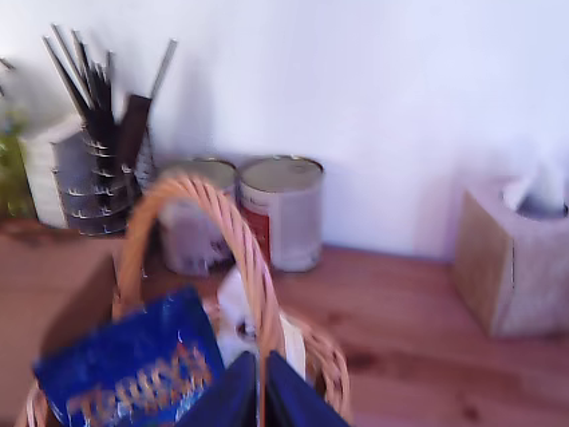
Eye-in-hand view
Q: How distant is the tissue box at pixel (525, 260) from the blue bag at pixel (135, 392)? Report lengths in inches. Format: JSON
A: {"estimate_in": 14.9}
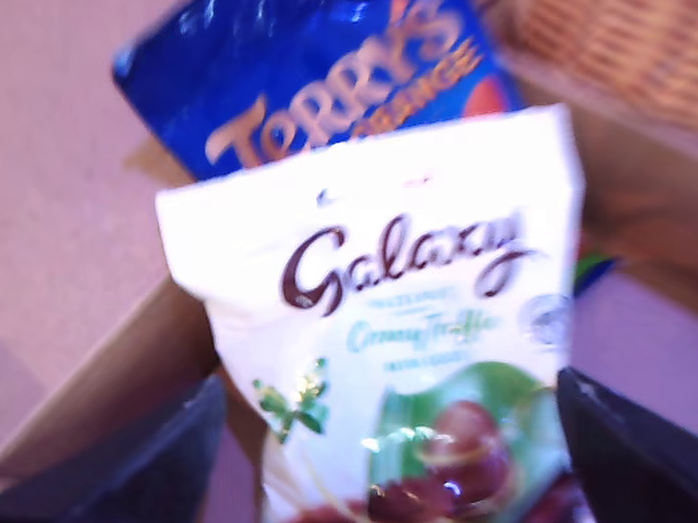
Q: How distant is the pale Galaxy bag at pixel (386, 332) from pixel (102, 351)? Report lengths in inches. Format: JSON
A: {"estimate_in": 3.0}
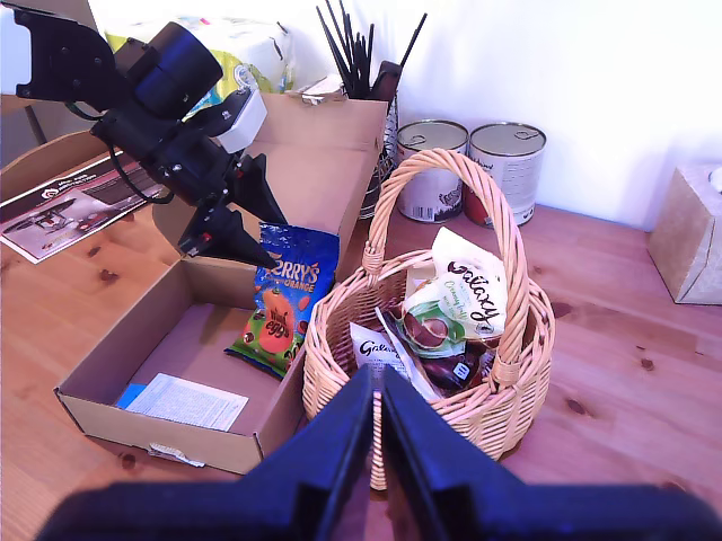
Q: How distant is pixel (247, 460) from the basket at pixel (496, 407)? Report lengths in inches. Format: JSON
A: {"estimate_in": 8.3}
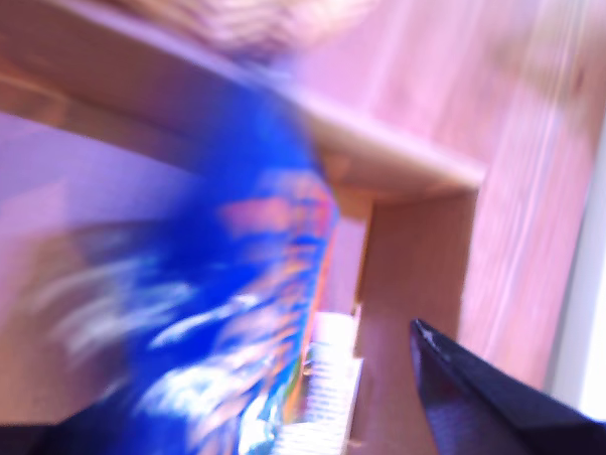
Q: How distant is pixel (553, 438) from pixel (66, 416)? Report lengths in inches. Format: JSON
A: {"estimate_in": 5.7}
